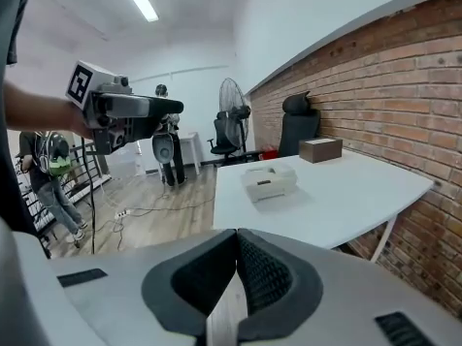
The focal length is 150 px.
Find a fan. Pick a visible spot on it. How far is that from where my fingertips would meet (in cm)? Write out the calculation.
Where the fingertips would meet: at (226, 227), depth ≈ 10.7 cm
Fan: at (233, 105), depth ≈ 165.9 cm
Ahead = object depth - fingertip depth = 165.9 - 10.7 = 155.2 cm
Right of the fingertips ≈ -1.9 cm
Down from the fingertips ≈ -67.8 cm
Straight-line distance = √(ahead² + right² + down²) = √(155.2² + (-1.9)² + (-67.8)²) = 169.4 cm
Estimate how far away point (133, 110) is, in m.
0.18
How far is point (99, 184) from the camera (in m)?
2.82
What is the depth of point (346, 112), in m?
0.78
